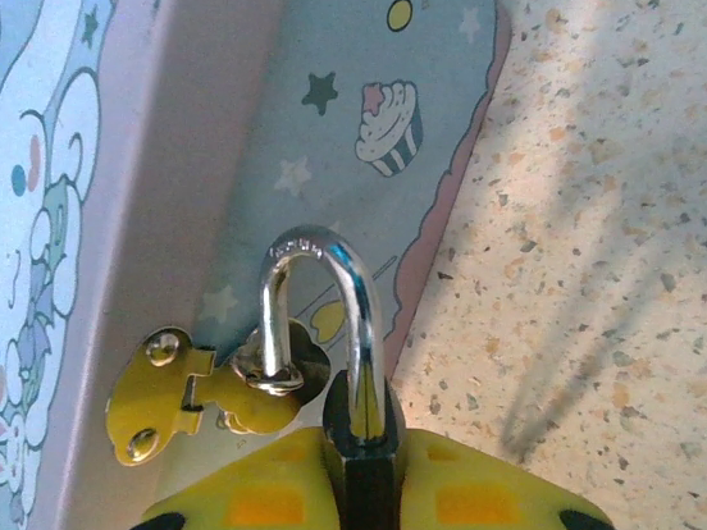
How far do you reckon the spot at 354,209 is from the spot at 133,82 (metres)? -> Best guess: 0.040 metres.
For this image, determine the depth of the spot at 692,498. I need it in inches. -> The camera is 3.2 inches from the spot at 692,498.
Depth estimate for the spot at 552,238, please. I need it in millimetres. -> Approximately 99 millimetres.
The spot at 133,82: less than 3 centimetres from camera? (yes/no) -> No
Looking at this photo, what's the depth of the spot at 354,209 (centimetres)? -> Its depth is about 8.7 centimetres.
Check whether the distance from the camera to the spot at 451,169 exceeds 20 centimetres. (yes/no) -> No
